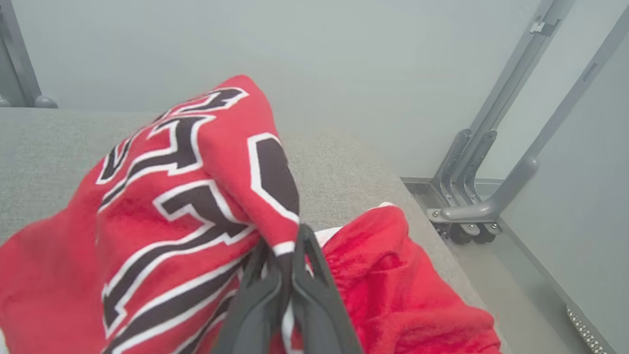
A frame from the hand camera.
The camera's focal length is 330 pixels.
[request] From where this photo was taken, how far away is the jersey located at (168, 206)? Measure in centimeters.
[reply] Roughly 8.8 cm from the viewpoint.
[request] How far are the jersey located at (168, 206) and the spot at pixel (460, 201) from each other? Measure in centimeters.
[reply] Best guess: 96.2 cm.
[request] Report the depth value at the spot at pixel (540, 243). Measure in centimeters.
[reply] 75.0 cm or so.
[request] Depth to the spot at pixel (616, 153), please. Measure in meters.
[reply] About 0.618 m from the camera.
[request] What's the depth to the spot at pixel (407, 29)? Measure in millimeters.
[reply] Depth: 689 mm.
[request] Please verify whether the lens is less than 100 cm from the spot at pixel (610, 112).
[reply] yes
